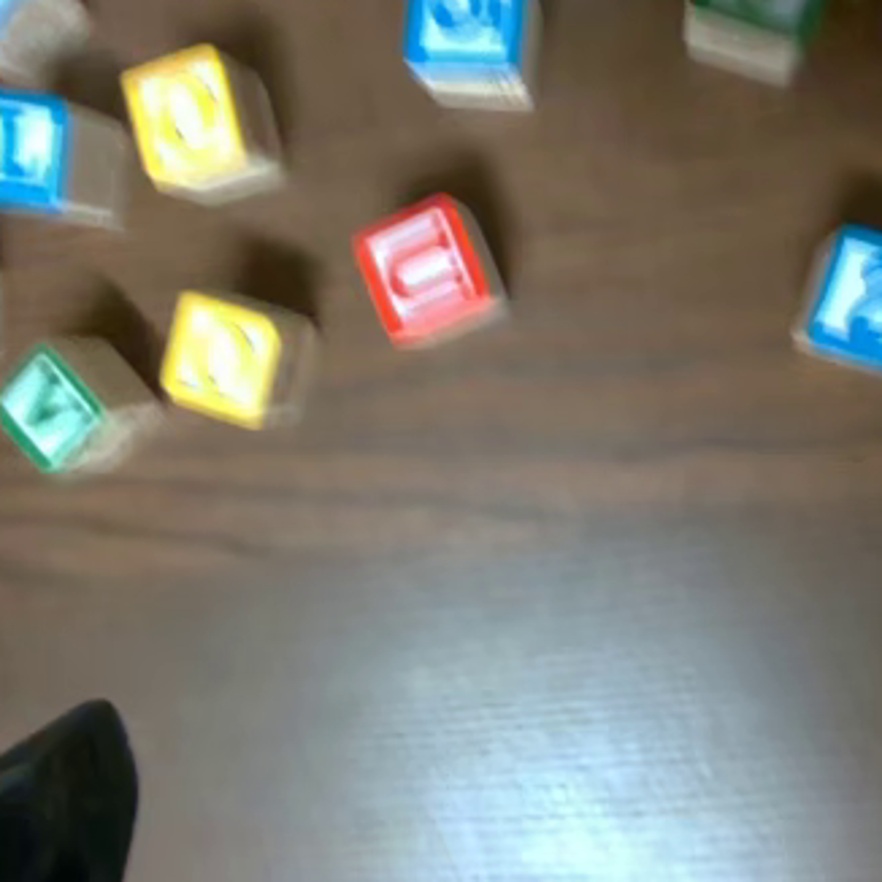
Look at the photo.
Input: To push the yellow cube at (x=193, y=93) toward the green-edged block at (x=50, y=412), should I put my hand on the left or right side of the yellow cube at (x=193, y=93), as seen from the camera?
Output: Right.
Input: From the camera's viewpoint, would 'go left of the green-edged block at (x=50, y=412)' be a good hint for finding the yellow cube at (x=193, y=93)?
Output: No.
Input: If the yellow block at (x=225, y=342) slid sideways at a constant speed, which way, left or right, would get it out of the photo later?
Output: Right.
Input: The yellow block at (x=225, y=342) would fall on which page of a book spread, left or right, if the image is printed as-is?
Output: Left.
